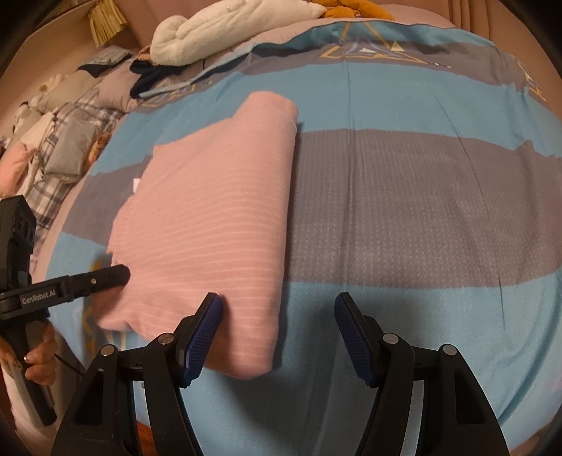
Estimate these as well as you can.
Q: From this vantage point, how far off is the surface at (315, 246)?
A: ~146 millimeters.
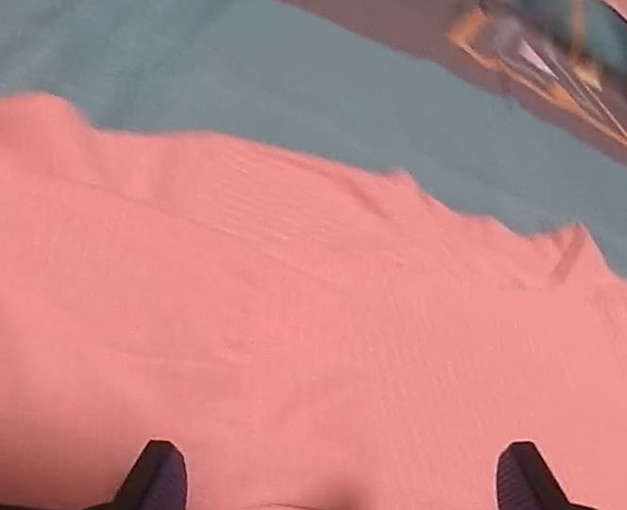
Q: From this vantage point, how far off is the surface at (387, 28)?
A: ~410 millimeters.
